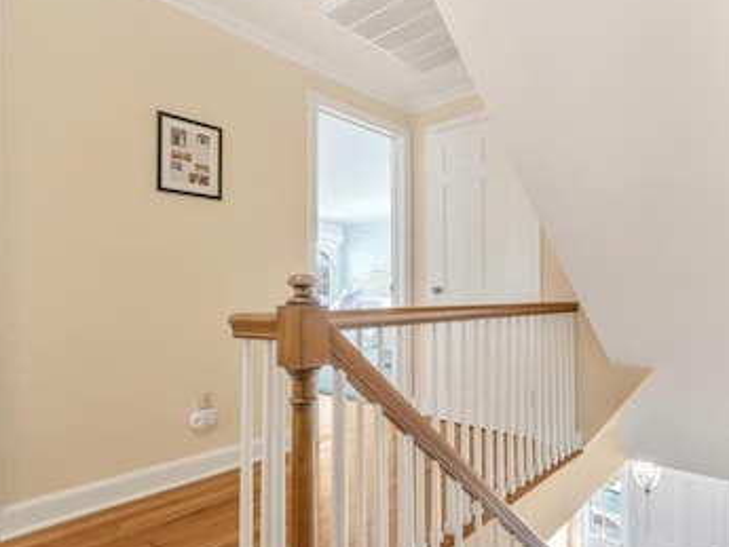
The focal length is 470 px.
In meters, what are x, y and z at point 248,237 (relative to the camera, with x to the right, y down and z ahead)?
(-0.59, -0.19, 2.71)

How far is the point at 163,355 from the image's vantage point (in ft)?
7.91

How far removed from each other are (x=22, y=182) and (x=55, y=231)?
0.69 ft

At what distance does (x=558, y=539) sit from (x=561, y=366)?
3175 millimetres

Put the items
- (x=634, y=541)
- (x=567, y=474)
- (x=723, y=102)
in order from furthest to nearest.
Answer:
(x=634, y=541) → (x=567, y=474) → (x=723, y=102)

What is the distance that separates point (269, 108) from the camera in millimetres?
2801

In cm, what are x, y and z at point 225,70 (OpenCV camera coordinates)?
(-68, -105, 264)

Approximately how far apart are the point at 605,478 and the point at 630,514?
7.09 feet

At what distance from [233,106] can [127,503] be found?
1976 mm

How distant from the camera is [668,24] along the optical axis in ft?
4.02

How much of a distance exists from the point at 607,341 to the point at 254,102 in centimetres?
232

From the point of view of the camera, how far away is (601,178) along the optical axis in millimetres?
1675

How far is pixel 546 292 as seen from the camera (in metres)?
2.82

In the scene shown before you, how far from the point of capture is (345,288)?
790 cm

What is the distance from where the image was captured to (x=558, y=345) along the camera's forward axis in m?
2.49

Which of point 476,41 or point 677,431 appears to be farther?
point 677,431

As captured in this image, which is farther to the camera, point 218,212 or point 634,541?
point 634,541

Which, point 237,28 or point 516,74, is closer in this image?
point 516,74

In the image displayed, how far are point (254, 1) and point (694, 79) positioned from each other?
2.07 metres

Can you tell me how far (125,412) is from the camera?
230cm

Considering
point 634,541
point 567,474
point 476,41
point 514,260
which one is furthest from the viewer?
point 634,541

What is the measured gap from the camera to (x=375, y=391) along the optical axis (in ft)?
3.46

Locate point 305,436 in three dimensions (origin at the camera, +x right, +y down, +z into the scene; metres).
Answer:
(-0.11, 0.33, 0.99)
